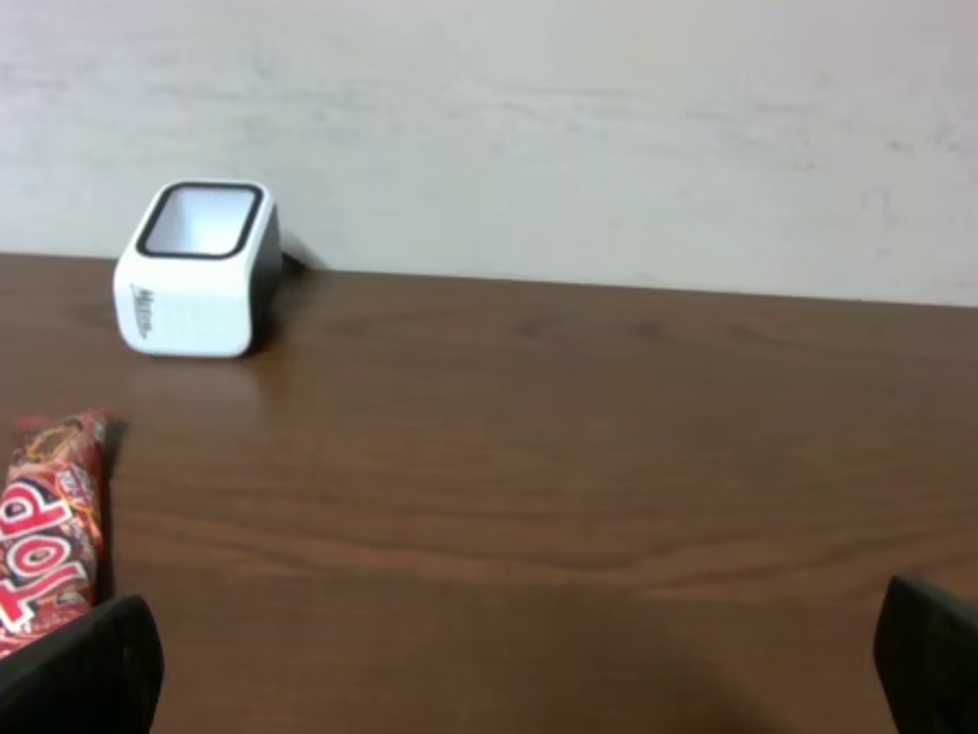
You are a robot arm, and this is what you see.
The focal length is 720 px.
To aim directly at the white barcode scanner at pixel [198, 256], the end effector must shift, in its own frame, down.
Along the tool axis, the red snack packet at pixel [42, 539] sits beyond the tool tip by 176mm.
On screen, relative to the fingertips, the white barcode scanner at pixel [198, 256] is higher.
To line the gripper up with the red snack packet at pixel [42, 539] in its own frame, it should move 198mm left and 112mm down.
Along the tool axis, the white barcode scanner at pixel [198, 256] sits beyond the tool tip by 385mm.
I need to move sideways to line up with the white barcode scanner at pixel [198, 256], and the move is 201mm left.
